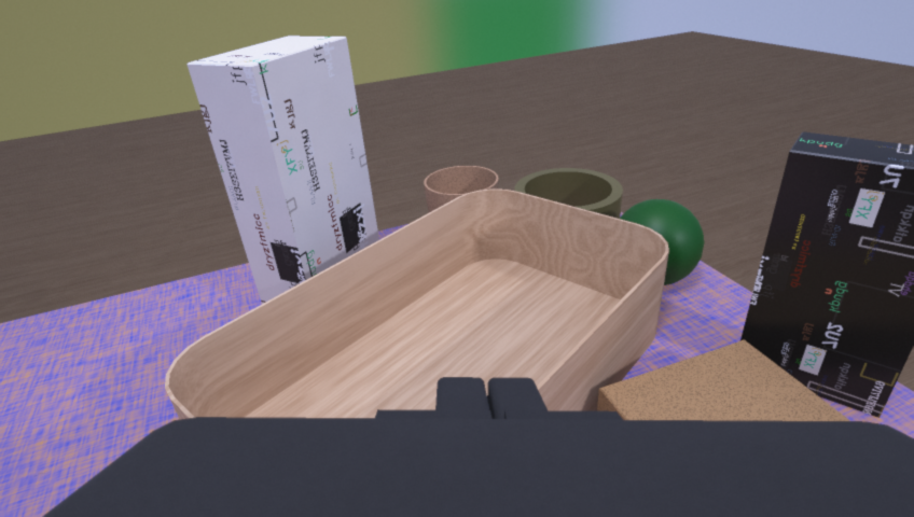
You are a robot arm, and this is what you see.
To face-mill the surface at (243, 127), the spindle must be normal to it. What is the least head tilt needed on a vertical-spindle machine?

~90 degrees

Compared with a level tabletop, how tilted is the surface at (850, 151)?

~0 degrees

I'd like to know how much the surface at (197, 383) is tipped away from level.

~90 degrees

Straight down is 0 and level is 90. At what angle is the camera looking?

~59 degrees

